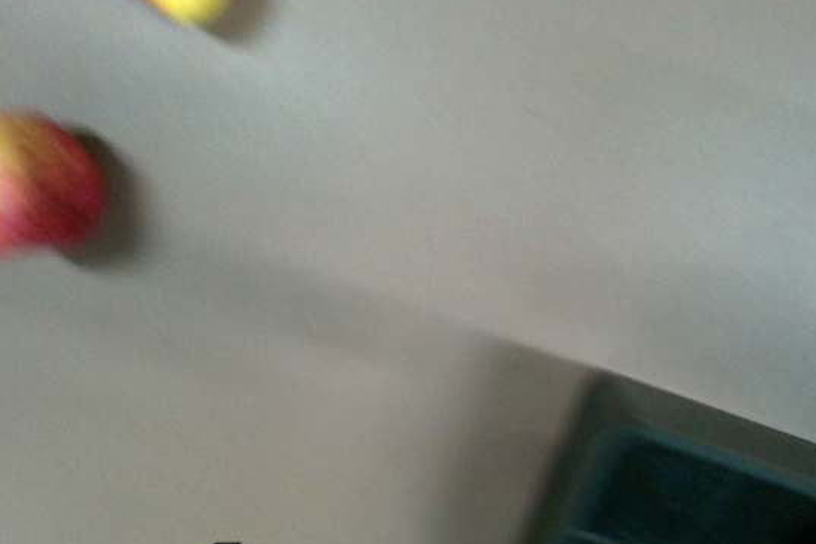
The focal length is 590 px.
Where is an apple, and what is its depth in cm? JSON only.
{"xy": [32, 180], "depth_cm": 26.7}
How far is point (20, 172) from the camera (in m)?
0.262
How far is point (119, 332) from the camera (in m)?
0.341
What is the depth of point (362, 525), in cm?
36.3
